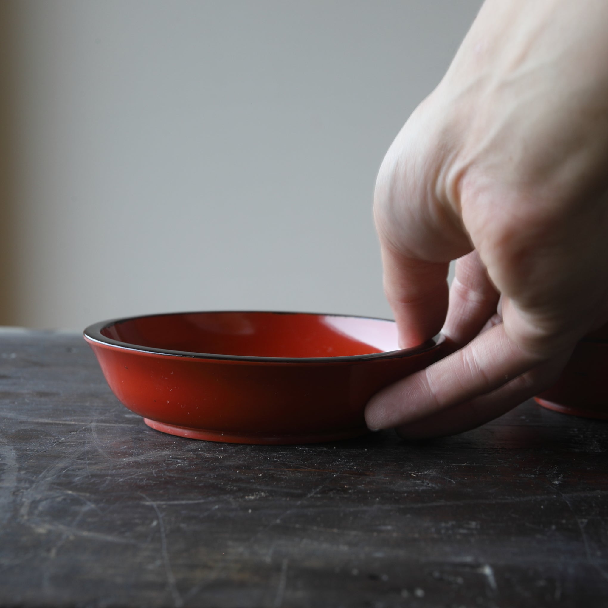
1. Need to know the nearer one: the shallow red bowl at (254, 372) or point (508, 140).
Point (508, 140).
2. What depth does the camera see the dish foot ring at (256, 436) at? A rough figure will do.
29 centimeters.
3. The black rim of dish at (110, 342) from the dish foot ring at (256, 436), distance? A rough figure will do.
6 centimeters.
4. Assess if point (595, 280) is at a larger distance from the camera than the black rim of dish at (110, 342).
Nope.
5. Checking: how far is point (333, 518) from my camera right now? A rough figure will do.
24 centimeters.
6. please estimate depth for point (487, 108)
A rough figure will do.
24 centimeters.
